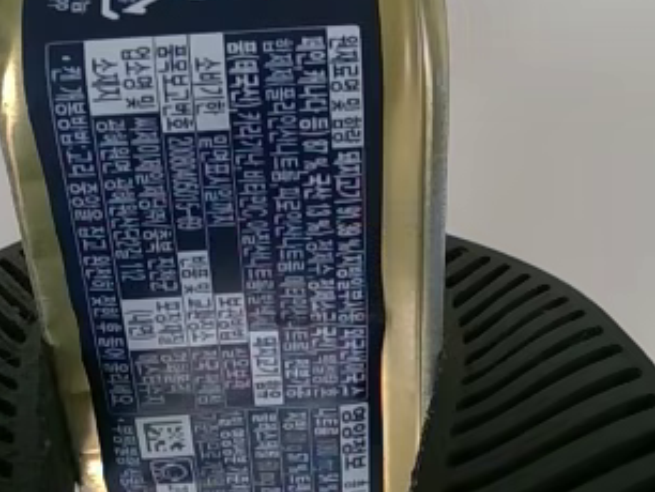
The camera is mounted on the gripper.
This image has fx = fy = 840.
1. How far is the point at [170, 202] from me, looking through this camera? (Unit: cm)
roughly 9.1 centimeters
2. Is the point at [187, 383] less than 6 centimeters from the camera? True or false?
false
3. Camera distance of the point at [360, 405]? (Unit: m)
roughly 0.102 meters
